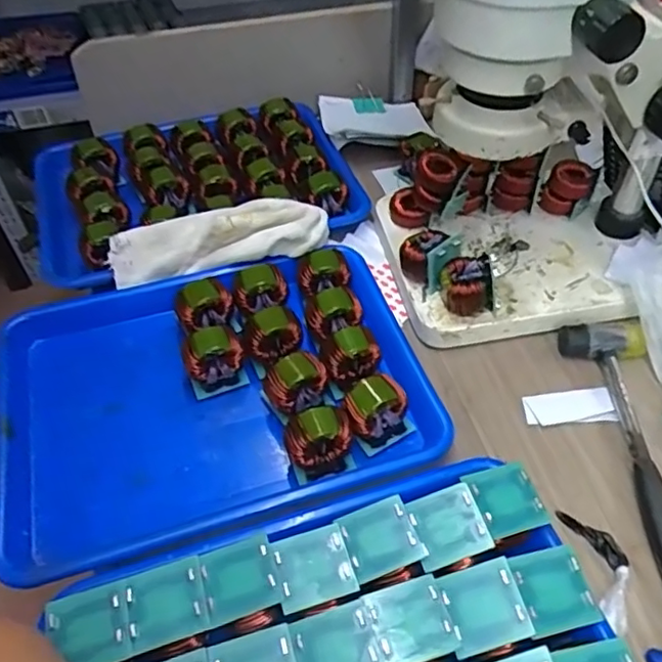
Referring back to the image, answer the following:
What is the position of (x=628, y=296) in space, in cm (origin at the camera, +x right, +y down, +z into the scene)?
(27.1, -3.2, 56.5)

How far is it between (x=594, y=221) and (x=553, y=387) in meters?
0.201

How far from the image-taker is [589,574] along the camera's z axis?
425 mm

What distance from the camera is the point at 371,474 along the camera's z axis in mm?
448

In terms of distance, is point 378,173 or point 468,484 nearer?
point 468,484

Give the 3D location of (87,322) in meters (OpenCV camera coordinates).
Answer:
(-0.225, -0.008, 0.577)

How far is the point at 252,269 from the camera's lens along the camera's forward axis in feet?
1.868

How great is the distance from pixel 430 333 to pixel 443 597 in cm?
23.7

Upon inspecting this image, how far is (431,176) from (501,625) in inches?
15.12

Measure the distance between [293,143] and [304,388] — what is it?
0.340 meters

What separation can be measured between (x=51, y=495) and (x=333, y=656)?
9.87 inches

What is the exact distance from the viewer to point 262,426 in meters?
0.507

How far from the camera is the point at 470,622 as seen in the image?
363mm

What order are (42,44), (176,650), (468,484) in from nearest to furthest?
(176,650) → (468,484) → (42,44)

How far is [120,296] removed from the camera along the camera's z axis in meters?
0.576

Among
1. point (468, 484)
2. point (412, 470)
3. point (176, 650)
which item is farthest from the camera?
point (412, 470)

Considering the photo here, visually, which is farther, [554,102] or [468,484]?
[554,102]

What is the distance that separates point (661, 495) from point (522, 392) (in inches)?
5.08

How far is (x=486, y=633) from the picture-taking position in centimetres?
35.8

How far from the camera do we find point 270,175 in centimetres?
67.1

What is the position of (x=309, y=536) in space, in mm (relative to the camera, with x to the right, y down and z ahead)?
(-14, 132, 399)

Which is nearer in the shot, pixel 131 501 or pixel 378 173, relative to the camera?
pixel 131 501

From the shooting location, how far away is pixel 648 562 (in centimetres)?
42.9
